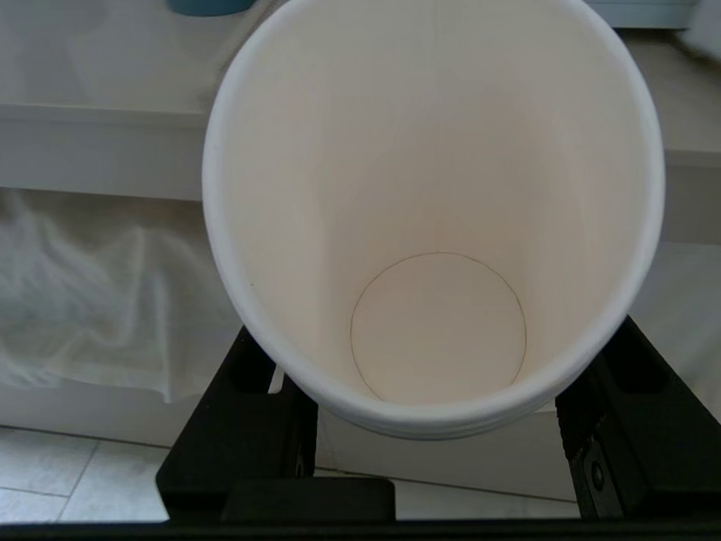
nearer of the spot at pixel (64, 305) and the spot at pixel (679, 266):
The spot at pixel (679, 266).
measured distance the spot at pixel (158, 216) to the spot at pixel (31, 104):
30.8 cm.
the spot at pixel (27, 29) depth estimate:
52.7 cm.
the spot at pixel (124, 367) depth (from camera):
82.2 cm.
